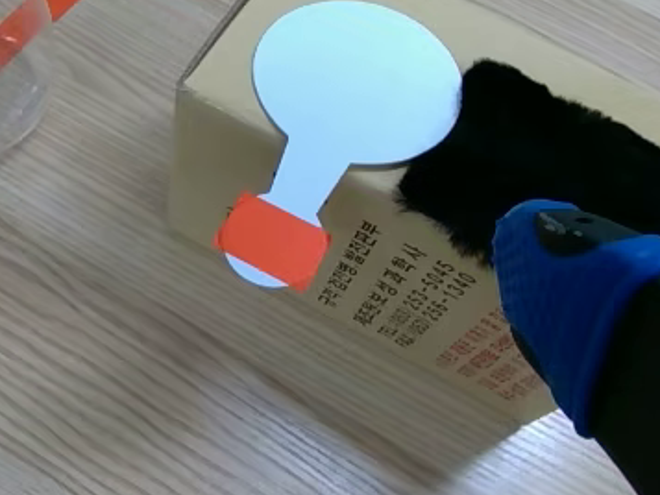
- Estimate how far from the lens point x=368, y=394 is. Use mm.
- 333mm
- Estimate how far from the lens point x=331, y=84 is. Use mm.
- 240mm
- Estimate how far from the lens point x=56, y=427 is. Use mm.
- 297mm
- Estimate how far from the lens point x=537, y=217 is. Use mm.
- 108mm
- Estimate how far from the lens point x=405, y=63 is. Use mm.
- 249mm
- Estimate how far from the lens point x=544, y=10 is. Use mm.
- 510mm
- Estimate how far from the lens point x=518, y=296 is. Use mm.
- 113mm
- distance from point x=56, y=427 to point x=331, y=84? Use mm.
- 182mm
